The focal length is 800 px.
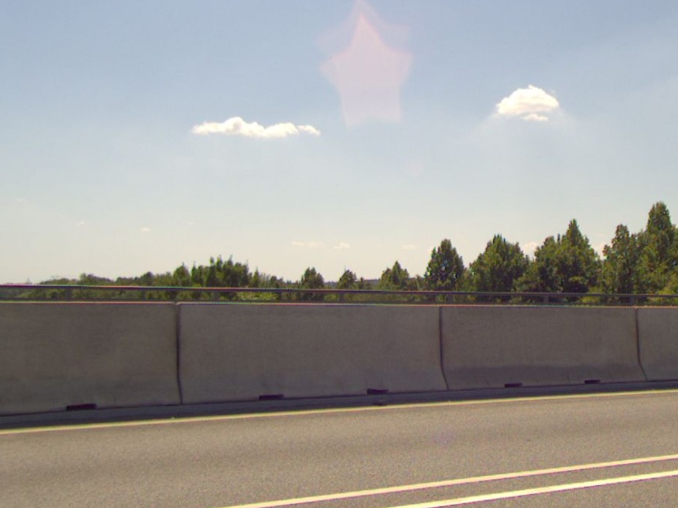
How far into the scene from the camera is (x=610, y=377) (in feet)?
38.3

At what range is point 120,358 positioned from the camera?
921 centimetres

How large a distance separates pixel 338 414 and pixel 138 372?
2.31 m

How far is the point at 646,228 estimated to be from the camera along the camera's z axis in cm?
5382

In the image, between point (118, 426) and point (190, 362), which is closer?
point (118, 426)

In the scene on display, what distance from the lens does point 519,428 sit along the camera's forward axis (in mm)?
7930

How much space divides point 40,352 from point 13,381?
0.38 metres

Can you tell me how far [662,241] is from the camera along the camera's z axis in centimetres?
5078

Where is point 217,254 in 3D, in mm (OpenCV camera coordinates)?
(-8481, 60, 58636)

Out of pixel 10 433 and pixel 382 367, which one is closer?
pixel 10 433

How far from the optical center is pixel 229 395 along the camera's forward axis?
9.51m

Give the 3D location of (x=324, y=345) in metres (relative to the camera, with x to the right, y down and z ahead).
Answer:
(-0.17, 1.11, 10.19)

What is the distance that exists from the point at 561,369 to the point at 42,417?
6918 millimetres

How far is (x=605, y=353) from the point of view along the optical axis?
1191cm

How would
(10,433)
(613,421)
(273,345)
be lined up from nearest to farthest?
(10,433)
(613,421)
(273,345)

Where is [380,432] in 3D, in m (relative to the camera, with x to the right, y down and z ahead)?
(0.42, 1.68, 7.78)

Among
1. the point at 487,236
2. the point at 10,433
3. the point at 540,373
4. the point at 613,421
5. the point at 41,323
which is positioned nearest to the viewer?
the point at 10,433

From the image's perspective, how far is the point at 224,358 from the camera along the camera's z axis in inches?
381

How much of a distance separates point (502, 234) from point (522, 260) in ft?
45.7

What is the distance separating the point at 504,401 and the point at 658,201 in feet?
163

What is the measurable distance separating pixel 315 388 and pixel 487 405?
83.3 inches

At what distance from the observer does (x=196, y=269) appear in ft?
191

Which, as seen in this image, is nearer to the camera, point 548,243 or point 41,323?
point 41,323
